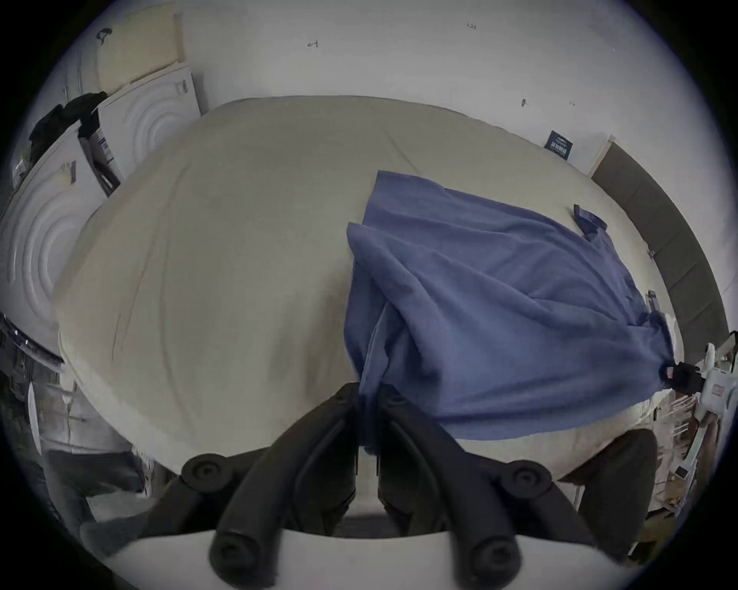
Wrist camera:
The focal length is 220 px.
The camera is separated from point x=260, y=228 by 22 cm.
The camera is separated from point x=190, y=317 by 16 cm.
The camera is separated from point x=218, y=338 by 16 cm.
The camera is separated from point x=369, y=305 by 18 cm.
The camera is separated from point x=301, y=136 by 35 cm.
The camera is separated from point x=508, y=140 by 57 cm.
